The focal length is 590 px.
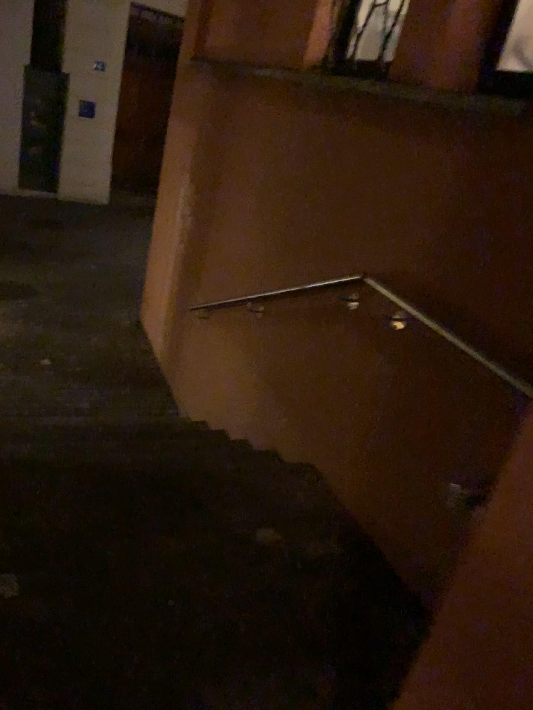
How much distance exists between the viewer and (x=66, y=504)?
79.5 inches

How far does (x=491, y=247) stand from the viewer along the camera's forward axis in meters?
1.69

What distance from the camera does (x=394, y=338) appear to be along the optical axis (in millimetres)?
2076

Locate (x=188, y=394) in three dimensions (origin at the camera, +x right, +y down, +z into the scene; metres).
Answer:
(-0.55, 0.33, 4.20)

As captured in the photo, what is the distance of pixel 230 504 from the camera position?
221 cm

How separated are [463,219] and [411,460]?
0.79 metres

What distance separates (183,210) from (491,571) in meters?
4.18

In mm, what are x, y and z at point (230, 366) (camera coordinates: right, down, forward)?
(-209, 112, 3523)

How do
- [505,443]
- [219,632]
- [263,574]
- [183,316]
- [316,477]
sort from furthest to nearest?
[183,316] → [316,477] → [263,574] → [219,632] → [505,443]

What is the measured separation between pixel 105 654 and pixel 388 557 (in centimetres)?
98

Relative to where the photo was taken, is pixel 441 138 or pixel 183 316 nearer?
pixel 441 138

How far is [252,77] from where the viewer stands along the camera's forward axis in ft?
11.2

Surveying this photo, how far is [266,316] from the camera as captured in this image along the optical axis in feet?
10.2

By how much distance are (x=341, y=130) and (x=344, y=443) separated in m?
1.31

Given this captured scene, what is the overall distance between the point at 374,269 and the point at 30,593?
1562 mm

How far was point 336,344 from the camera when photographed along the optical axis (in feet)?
8.03

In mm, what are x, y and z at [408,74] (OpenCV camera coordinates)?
(552, -1056, 2291)

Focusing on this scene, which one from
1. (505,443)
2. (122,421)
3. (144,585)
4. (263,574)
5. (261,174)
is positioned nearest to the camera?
(505,443)

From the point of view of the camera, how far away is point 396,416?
2.04 meters

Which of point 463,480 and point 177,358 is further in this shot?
point 177,358

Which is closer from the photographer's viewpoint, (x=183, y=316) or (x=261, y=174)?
(x=261, y=174)

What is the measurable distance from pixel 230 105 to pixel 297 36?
26.0 inches

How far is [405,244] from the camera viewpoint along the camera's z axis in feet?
6.76
